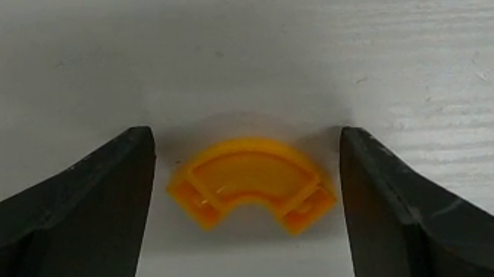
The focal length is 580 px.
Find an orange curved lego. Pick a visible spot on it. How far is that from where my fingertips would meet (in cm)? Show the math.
Where the fingertips would meet: pixel (253, 139), depth: about 14.9 cm
Orange curved lego: pixel (248, 171), depth: about 14.9 cm
Forward = object depth - fingertip depth = 14.9 - 14.9 = 0.0 cm
Right of the fingertips: about -0.1 cm
Down from the fingertips: about 0.8 cm
Distance = sqrt(forward^2 + right^2 + down^2) = sqrt(0.0^2 + (-0.1)^2 + 0.8^2) = 0.8 cm
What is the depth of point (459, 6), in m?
0.14
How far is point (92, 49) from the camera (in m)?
0.14
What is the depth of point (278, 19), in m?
0.14
